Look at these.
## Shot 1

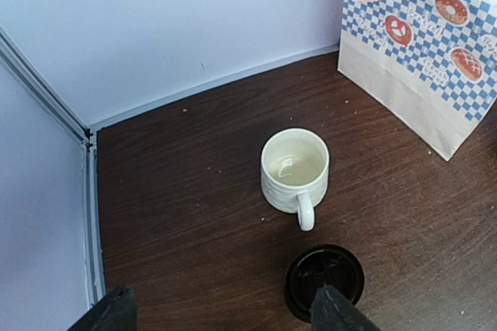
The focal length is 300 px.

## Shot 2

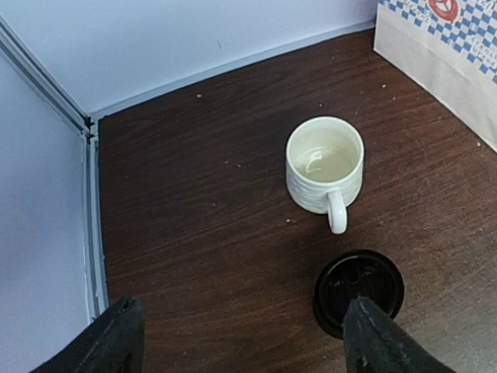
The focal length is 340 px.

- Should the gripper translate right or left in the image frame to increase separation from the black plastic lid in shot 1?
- Left.
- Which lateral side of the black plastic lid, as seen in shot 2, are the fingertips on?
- Left.
